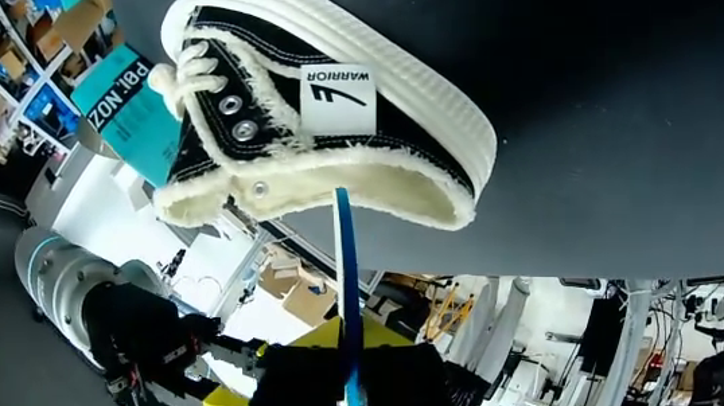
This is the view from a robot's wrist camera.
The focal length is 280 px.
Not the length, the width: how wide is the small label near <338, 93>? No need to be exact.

34 mm

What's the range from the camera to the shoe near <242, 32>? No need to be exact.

124 mm

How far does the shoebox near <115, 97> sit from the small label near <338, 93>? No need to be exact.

447 mm

